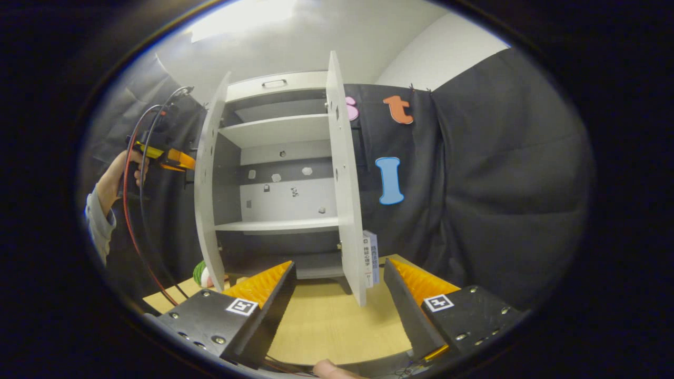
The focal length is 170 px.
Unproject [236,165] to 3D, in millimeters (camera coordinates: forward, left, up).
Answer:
(738, 516, 162)

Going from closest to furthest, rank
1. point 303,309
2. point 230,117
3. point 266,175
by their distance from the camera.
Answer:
point 303,309 < point 230,117 < point 266,175

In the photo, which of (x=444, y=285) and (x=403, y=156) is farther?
(x=403, y=156)

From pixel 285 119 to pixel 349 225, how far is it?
0.51 m

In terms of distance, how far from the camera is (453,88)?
720 millimetres

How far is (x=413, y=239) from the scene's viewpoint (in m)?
0.97

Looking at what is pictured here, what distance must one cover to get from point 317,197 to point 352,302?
0.57 metres

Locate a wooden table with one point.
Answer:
[326,327]

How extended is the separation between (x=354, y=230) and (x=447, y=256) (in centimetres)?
103.0

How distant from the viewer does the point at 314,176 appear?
84.2 centimetres

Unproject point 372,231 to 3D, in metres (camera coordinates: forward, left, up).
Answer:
(0.941, -0.200, -0.252)

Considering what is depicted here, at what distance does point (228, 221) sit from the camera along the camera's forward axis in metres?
0.61

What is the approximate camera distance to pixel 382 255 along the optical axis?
961 mm

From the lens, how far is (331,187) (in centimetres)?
84.7

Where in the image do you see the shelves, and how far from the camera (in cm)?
(282, 225), 53.7 cm

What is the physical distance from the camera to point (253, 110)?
2.155 ft

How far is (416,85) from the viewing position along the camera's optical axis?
1170 mm

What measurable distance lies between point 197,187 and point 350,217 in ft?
1.46

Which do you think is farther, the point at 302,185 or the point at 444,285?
the point at 302,185
